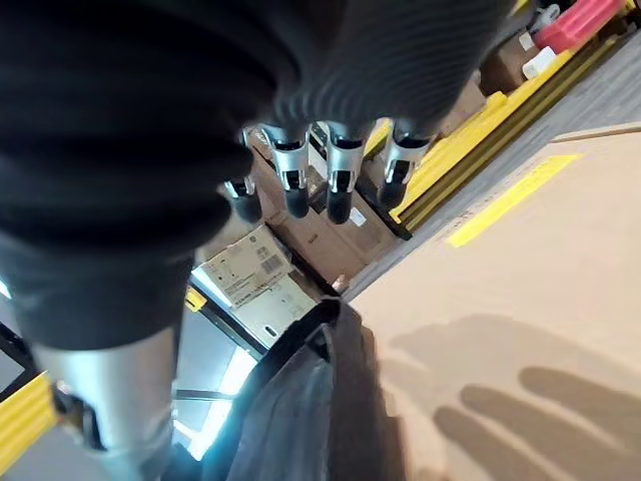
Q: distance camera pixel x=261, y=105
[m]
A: approximately 0.065 m
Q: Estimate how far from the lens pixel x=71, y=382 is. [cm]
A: approximately 7.9 cm
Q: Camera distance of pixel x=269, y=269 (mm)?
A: approximately 1334 mm
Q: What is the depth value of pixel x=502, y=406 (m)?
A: approximately 0.134 m
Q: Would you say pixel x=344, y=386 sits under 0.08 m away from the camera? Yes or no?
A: no
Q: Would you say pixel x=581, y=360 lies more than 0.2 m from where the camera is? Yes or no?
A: no
